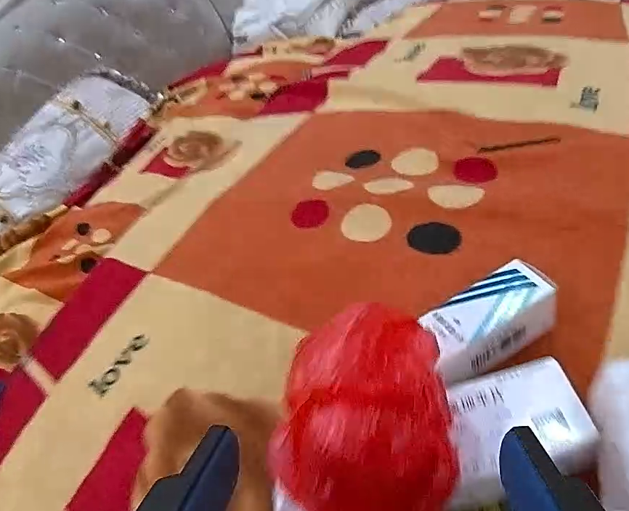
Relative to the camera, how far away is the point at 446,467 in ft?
0.38

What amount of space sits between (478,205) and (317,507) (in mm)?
219

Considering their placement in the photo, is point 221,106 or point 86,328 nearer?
point 86,328

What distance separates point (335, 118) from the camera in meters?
0.45

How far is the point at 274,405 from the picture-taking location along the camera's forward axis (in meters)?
0.22

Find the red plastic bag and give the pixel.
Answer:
[370,428]

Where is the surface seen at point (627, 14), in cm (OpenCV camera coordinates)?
(46.6, -40.5, 50.2)

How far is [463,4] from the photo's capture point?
702 mm

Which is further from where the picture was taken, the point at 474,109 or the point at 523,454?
the point at 474,109

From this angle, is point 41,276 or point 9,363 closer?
point 9,363

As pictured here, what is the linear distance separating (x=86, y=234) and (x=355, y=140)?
1.741 feet

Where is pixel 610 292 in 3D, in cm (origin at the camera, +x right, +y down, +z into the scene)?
(15.0, 1.5, 19.3)

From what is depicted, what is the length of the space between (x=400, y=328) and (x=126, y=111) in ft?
3.33

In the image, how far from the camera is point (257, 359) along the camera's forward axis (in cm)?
24.7

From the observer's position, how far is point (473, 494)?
135mm

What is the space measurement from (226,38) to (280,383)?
1.45 m

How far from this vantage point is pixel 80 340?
1.102 feet

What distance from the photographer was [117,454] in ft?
0.77
